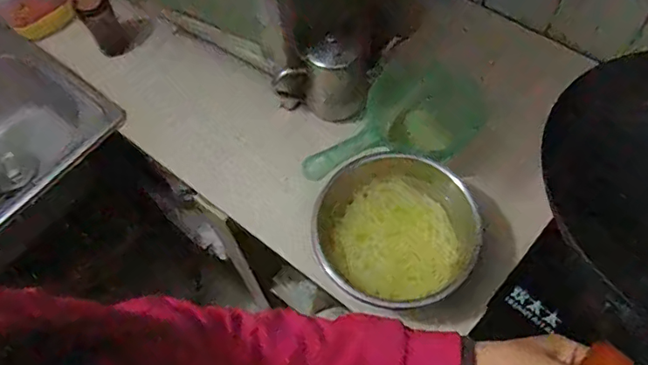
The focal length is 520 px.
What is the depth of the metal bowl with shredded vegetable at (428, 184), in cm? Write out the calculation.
Endpoints: (311, 231), (483, 231)
Actual size ≈ 23.6 cm
Size in the image = 483 - 311 = 172 px
Depth = focal length * actual size / size in the image = 520 * 23.6 / 172 = 71.3 cm
